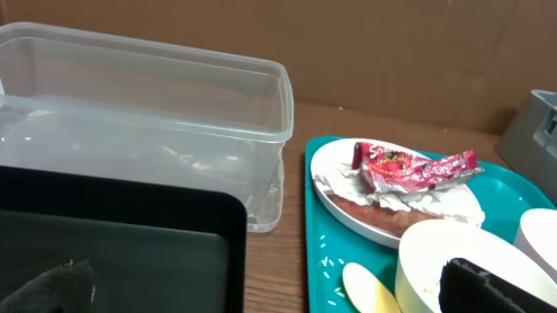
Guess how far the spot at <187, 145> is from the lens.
Depth: 0.296 m.
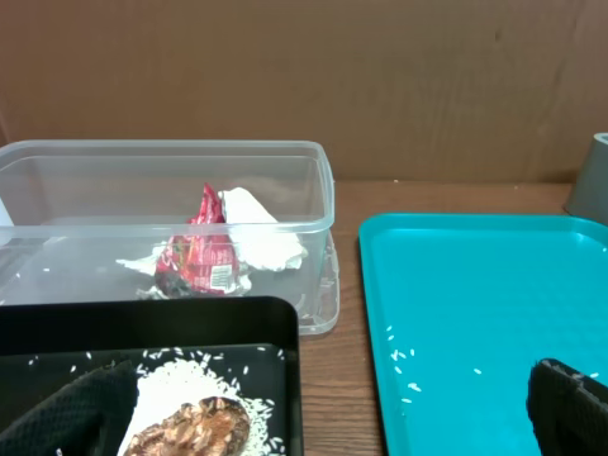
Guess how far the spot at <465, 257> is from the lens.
Depth: 0.431 m.
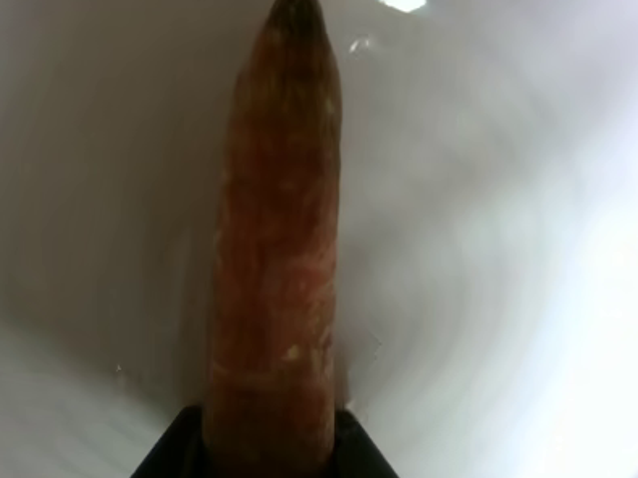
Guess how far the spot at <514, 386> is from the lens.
Depth: 0.101 m.
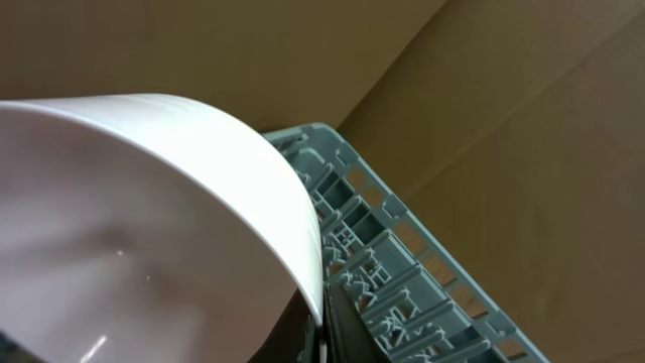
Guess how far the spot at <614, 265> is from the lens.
Depth: 0.472 m.
